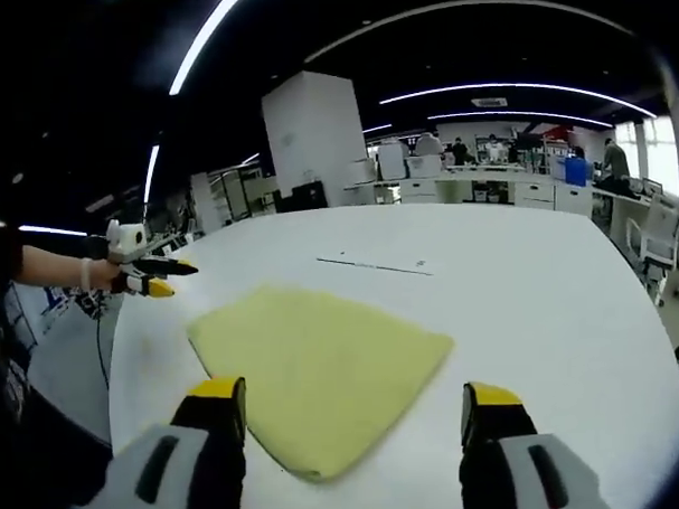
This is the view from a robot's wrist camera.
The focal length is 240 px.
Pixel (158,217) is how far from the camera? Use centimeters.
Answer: 439.3 centimeters
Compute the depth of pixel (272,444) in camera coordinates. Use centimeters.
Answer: 14.7 centimeters
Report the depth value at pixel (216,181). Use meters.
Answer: 5.273 meters
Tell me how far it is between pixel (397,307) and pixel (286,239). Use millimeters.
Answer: 584 millimeters
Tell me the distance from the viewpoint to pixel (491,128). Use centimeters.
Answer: 432.5 centimeters
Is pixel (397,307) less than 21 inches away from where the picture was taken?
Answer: Yes
